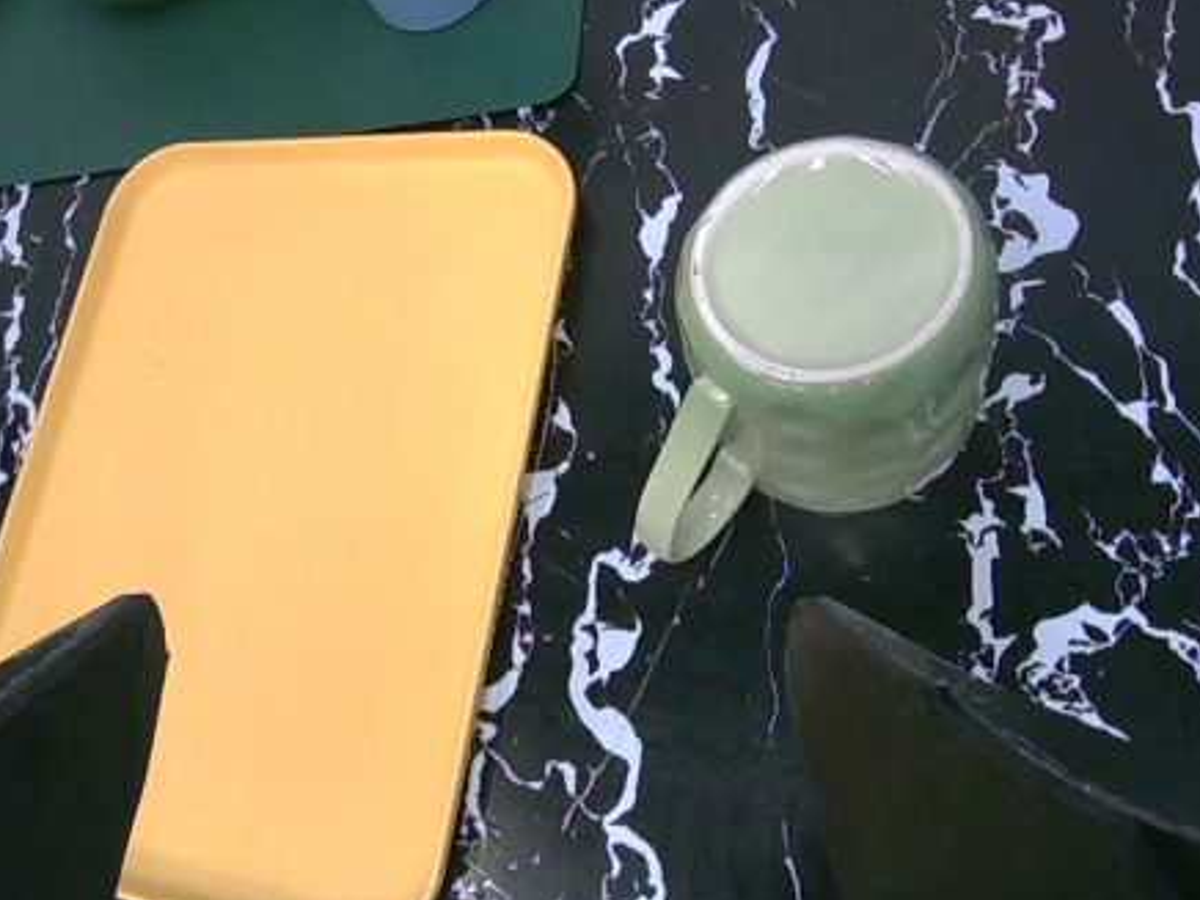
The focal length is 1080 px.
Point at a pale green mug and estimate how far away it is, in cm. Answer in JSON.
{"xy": [838, 326], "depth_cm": 27.2}
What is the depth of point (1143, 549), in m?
0.312
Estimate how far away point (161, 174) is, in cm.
48.6
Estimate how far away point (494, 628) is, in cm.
37.1
